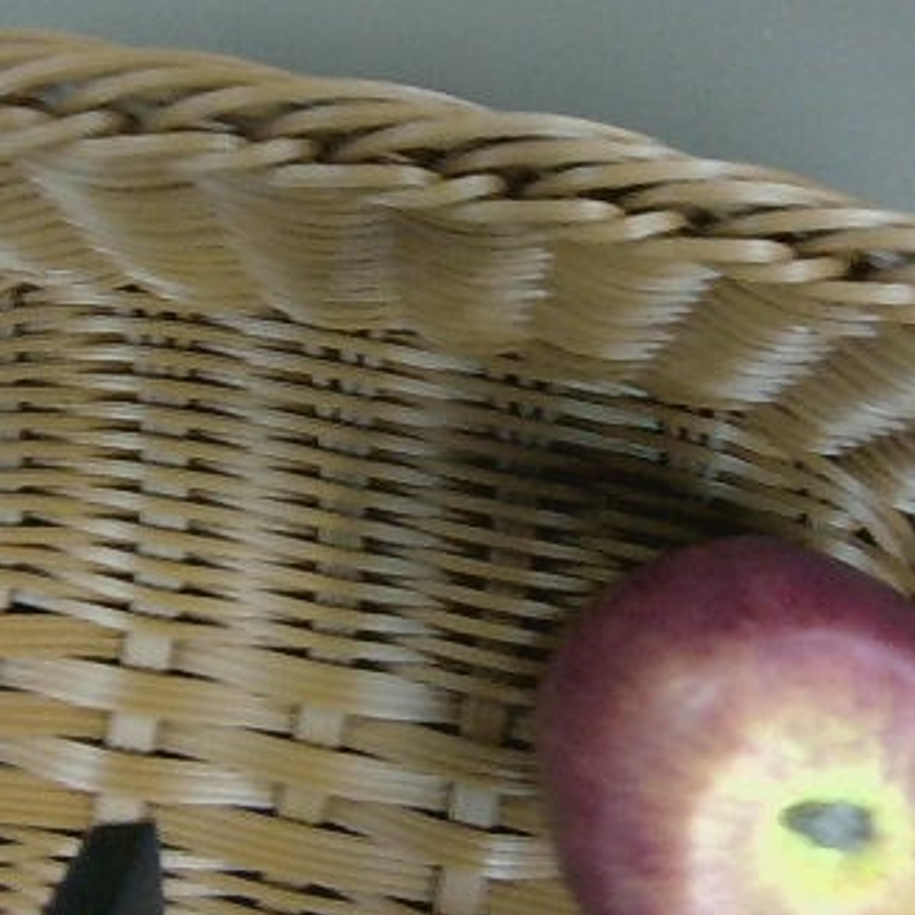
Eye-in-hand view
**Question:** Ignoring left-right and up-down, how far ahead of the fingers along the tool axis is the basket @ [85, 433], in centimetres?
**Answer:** 7.7 cm

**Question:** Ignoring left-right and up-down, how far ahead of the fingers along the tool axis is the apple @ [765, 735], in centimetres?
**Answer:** 2.2 cm

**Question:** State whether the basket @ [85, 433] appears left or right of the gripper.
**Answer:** Left

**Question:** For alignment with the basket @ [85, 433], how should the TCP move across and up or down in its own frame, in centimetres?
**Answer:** Left by 7.8 cm, then up by 4.0 cm

